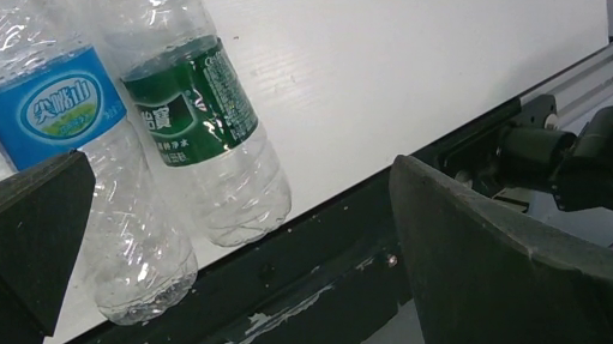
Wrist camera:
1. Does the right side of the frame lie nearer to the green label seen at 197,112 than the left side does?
No
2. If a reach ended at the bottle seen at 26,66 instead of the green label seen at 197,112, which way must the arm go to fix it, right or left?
Right
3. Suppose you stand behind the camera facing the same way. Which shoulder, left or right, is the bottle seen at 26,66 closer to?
Left
